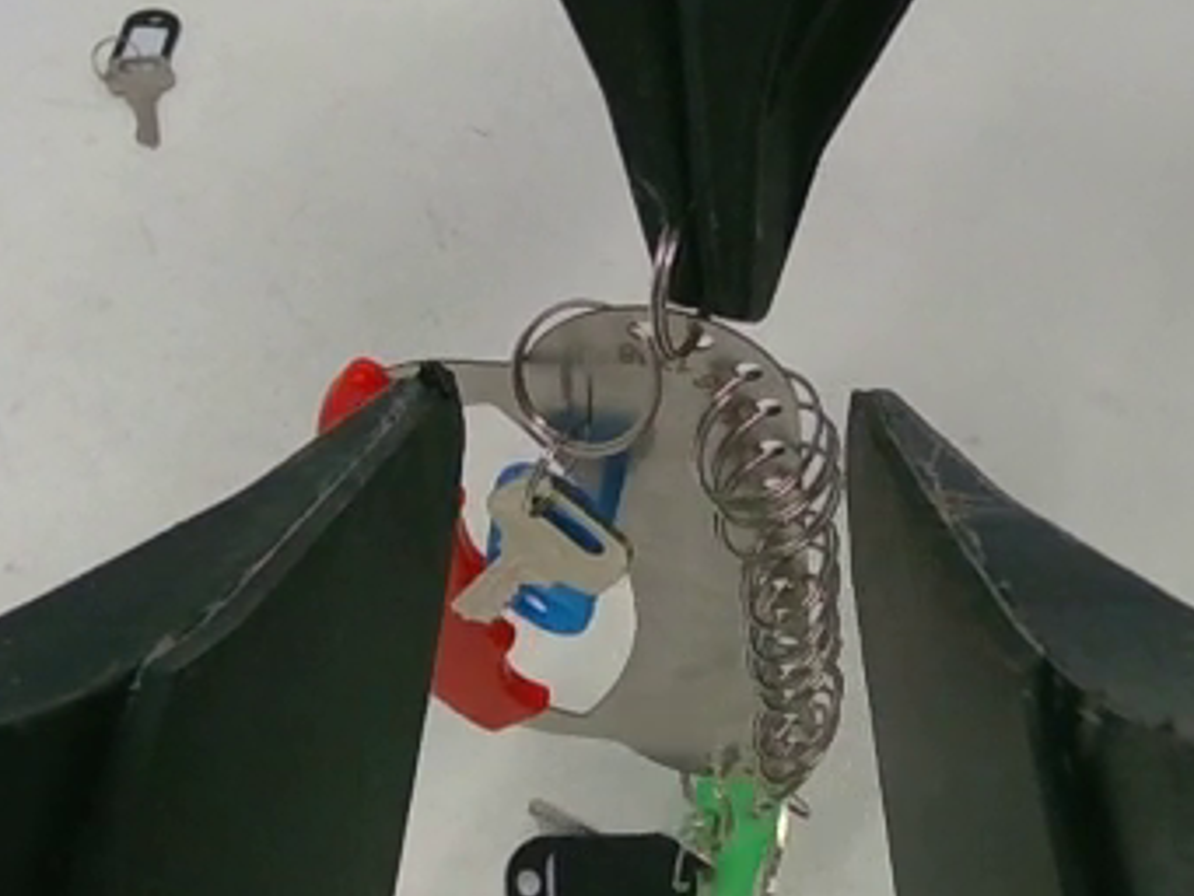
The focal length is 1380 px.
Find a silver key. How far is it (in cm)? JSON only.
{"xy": [537, 554], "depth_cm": 23.2}
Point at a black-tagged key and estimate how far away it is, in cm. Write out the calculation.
Pixel: (568, 883)
Edge pixels: (505, 883), (698, 883)
Size in the image = 698 - 505 = 193 px
True size ~ 4.7 cm
Depth = focal length * true size / size in the image = 1380 * 4.7 / 193 = 33.6 cm
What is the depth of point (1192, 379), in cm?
48.6
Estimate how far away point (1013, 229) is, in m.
0.534
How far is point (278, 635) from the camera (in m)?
0.089
